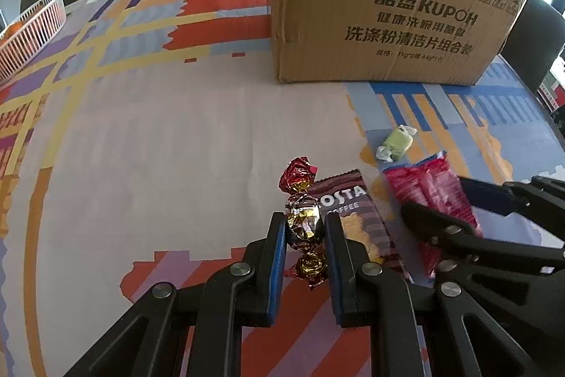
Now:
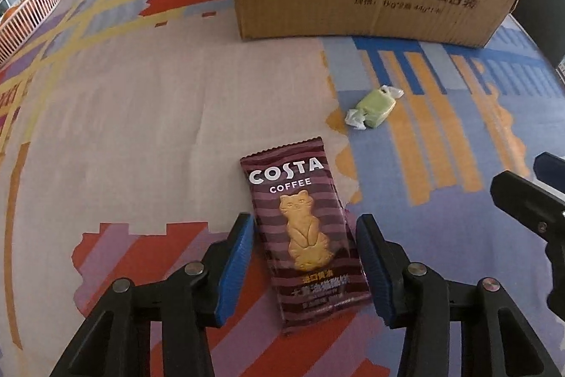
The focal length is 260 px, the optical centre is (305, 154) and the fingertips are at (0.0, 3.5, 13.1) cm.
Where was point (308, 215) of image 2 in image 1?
[361, 231]
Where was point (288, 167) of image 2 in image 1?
[338, 194]
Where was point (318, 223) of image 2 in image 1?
[369, 236]
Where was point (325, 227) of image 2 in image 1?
[374, 239]
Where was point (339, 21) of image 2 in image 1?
[362, 69]
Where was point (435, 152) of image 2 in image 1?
[444, 178]
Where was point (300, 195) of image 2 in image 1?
[352, 216]
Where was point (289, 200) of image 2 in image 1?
[344, 220]
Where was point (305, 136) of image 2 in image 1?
[345, 168]
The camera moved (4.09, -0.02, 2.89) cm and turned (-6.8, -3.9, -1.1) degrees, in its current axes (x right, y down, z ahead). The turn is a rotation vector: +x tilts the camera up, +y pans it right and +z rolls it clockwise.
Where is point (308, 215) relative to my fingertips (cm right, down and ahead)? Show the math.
Same point in image 1: (361, 231)
Lens distortion: small
Corrected for the turn = (361, 231) rotated by (6.8, 3.9, 1.1) degrees = (377, 201)
Shift in x = 377 − 308 = 69 px
Pixels from centre = 377 − 305 = 72 px
Depth = (focal length × move right − pixels from centre × move ahead) / shift = (260 × 4.09 − 72 × 2.89) / 69 = (1063.4 − 208.08) / 69 = 855.32 / 69 = 12.4 cm
Right of the camera = (x − centre x) × depth / focal length = (308 − 305) × 12.4 / 260 = 0.1 cm
Down from the camera = (y − centre y) × depth / focal length = (215 − 154) × 12.4 / 260 = 2.9 cm
From the fingertips = (right, down, depth) − fingertips = (0.1, 2.9, 12.4) − (0.0, 3.5, 13.1) = (0.1, -0.6, -0.7) cm
Between the fingers? yes
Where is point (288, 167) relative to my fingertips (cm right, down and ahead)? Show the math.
Same point in image 1: (338, 194)
Lens distortion: small
Corrected for the turn = (338, 194) rotated by (6.8, 3.9, 1.1) degrees = (355, 164)
Shift in x = 355 − 288 = 67 px
Pixels from centre = 355 − 305 = 50 px
Depth = (focal length × move right − pixels from centre × move ahead) / shift = (260 × 4.09 − 50 × 2.89) / 67 = (1063.4 − 144.5) / 67 = 918.9 / 67 = 13.7 cm
Right of the camera = (x − centre x) × depth / focal length = (288 − 305) × 13.7 / 260 = -0.9 cm
Down from the camera = (y − centre y) × depth / focal length = (167 − 154) × 13.7 / 260 = 0.7 cm
From the fingertips = (right, down, depth) − fingertips = (-0.9, 0.7, 13.7) − (0.0, 3.5, 13.1) = (-0.9, -2.8, 0.6) cm
Between the fingers? no
